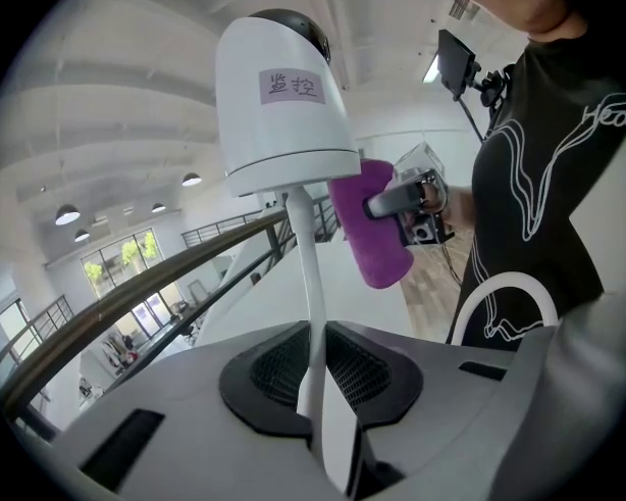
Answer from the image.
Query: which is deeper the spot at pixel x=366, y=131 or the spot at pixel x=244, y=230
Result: spot at pixel x=366, y=131
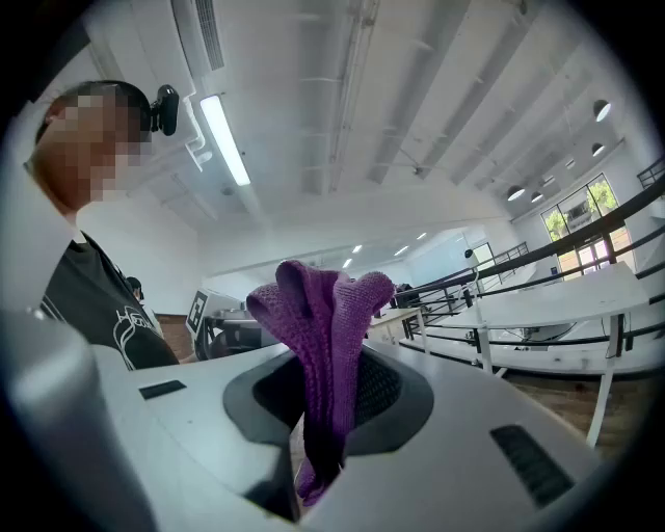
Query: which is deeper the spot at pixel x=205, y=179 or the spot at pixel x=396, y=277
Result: spot at pixel x=396, y=277
